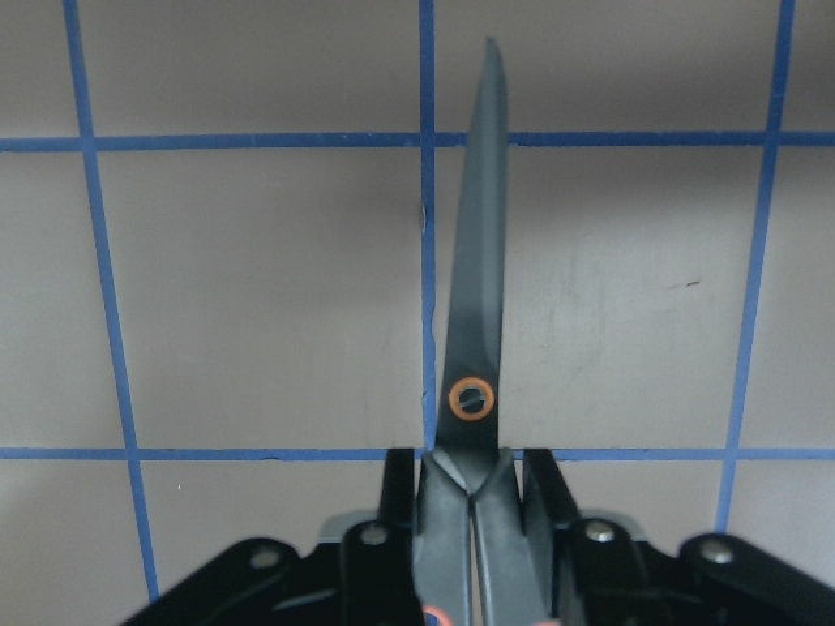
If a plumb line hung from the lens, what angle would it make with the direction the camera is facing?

approximately 13 deg

